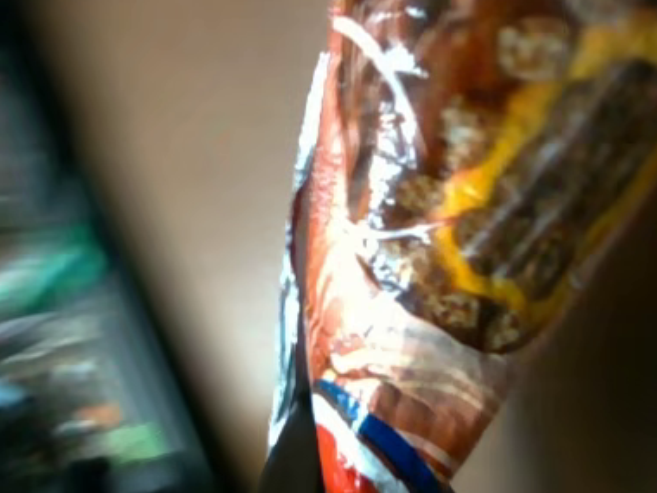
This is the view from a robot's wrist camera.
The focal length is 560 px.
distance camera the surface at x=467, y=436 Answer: 66 millimetres
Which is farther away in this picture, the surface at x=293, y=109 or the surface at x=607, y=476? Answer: the surface at x=293, y=109
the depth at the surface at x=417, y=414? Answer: 66 millimetres
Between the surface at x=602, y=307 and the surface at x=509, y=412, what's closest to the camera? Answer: the surface at x=602, y=307
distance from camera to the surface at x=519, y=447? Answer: 118 millimetres
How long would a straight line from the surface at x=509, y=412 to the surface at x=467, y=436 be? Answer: 57 millimetres
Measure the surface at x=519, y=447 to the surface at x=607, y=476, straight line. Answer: 18 millimetres
